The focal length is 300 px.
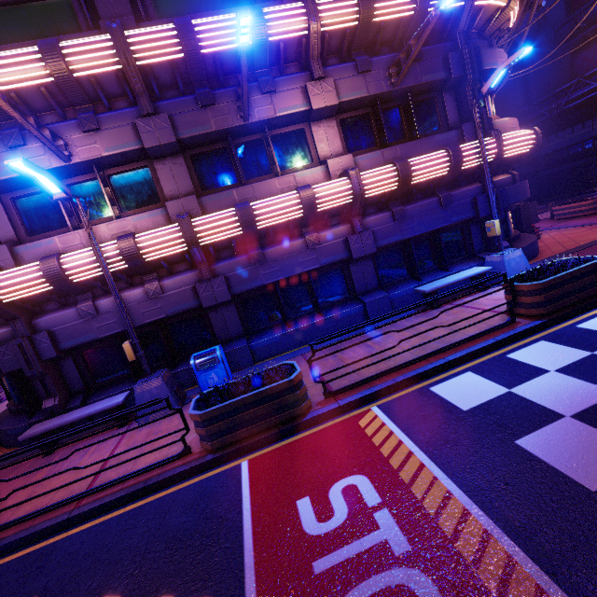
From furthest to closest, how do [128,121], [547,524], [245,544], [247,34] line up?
[128,121], [247,34], [245,544], [547,524]

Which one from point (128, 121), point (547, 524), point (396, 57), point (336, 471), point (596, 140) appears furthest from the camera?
point (596, 140)

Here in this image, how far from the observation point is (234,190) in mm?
8961

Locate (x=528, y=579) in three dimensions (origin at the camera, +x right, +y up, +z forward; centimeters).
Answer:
(202, -247, 262)

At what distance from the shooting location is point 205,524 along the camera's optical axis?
4254mm

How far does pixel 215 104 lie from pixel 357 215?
5.28 metres

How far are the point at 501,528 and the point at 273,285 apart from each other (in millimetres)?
7972

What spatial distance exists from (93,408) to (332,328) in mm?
7122

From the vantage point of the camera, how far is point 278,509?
4.13 metres

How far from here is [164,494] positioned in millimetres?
5129

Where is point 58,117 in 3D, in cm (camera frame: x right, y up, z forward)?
(-643, 486, 799)

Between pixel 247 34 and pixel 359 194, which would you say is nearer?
pixel 247 34

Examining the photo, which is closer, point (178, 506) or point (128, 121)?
point (178, 506)

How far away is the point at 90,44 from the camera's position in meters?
7.14

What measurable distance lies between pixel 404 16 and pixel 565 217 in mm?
16538

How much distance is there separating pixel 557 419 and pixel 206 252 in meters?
8.56

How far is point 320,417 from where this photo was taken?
18.9 feet

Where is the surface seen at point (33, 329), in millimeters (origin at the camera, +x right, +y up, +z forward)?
(-7272, -856, 8180)

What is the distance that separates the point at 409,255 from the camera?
10867mm

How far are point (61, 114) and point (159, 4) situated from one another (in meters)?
4.40

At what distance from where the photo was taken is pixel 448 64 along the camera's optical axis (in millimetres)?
9898

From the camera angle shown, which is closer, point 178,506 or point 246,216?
point 178,506

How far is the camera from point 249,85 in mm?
8727
